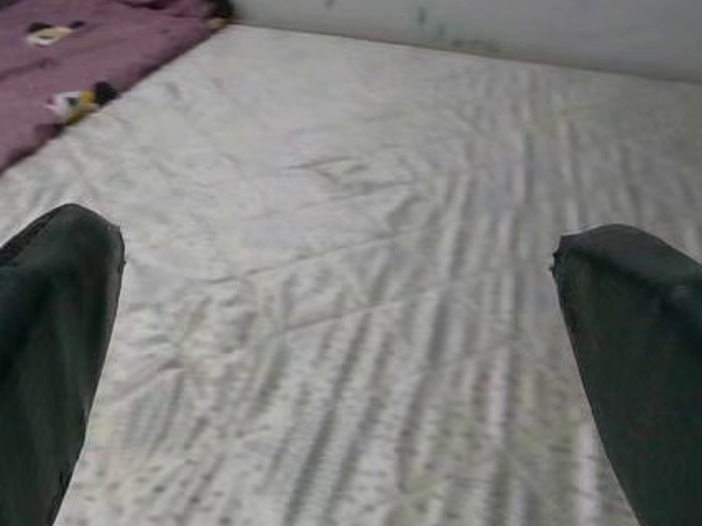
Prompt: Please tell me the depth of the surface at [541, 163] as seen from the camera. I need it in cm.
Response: Estimated at 92.7 cm.

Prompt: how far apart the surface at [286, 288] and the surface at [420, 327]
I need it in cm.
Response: Somewhere around 13.8 cm.

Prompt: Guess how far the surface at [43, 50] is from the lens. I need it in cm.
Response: Somewhere near 109.6 cm.

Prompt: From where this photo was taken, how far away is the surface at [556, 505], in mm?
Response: It's 514 mm away.

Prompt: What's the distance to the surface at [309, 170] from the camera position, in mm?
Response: Around 875 mm.

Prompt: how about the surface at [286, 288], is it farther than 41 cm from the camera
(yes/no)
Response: yes

